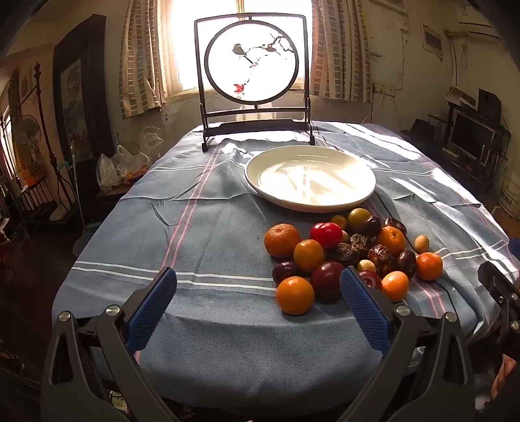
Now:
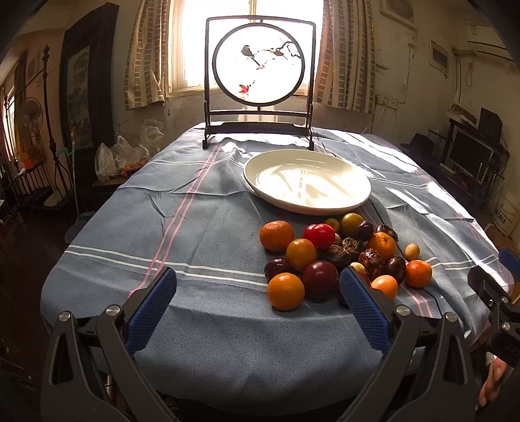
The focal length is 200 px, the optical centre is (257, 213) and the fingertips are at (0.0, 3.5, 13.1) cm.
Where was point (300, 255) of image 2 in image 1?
[308, 257]
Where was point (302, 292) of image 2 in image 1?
[311, 295]
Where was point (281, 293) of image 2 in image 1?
[290, 297]
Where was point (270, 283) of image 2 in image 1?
[278, 288]
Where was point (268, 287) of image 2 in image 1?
[277, 292]
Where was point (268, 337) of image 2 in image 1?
[279, 343]
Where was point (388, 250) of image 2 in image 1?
[397, 245]
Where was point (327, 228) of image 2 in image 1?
[333, 227]
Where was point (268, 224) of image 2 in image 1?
[273, 227]
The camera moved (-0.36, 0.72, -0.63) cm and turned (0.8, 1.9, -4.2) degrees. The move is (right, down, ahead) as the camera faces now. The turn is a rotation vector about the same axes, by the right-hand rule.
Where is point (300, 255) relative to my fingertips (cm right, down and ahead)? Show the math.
Same point in image 1: (308, 257)
Lens distortion: small
Without the rotation = (308, 257) rotated by (-0.8, -1.9, 4.2) degrees = (298, 263)
Disparity in y = 263 - 255 = 8 px, too small to triangulate
Estimated depth ≈ 21.3 cm
Right of the camera ≈ 4.7 cm
Down from the camera ≈ 4.7 cm
Offset = (right, down, depth) - fingertips = (4.7, 4.7, 21.3) - (0.0, 3.5, 13.1) = (4.7, 1.2, 8.2) cm
Between the fingers? no
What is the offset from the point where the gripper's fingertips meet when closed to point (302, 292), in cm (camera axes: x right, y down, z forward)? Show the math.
Same point in image 1: (311, 295)
Lens distortion: small
Without the rotation = (311, 295) rotated by (-0.8, -1.9, 4.2) degrees = (298, 301)
Disparity in y = 301 - 292 = 9 px, too small to triangulate
Estimated depth ≈ 18.1 cm
Right of the camera ≈ 4.3 cm
Down from the camera ≈ 7.8 cm
Offset = (right, down, depth) - fingertips = (4.3, 7.8, 18.1) - (0.0, 3.5, 13.1) = (4.3, 4.3, 5.0) cm
Between the fingers? no
